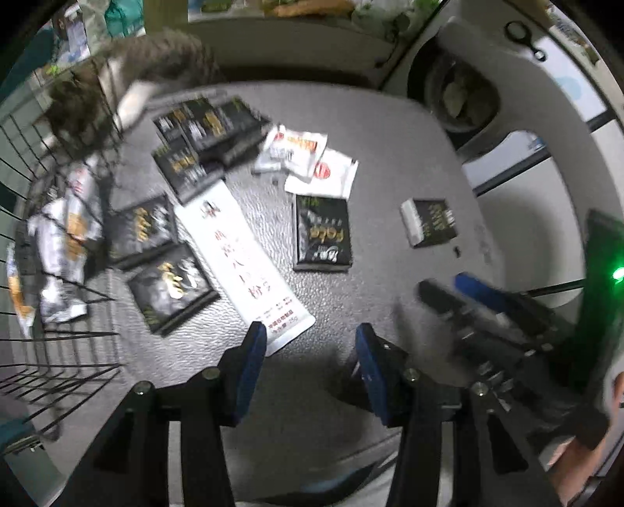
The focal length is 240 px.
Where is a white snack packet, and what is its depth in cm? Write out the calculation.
Position in the image: (213, 218)
Edge pixels: (219, 283), (265, 252)
Size in the image = sqrt((265 - 219)^2 + (283 - 252)^2) = 55 px
Physical size: about 4.6 cm
Depth = focal length * physical size / size in the image = 240 * 4.6 / 55 = 20.1 cm
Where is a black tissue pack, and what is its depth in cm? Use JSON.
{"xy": [172, 288], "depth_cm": 15.5}
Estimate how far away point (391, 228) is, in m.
0.234
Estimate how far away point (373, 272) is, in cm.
21.8
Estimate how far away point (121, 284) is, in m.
0.160
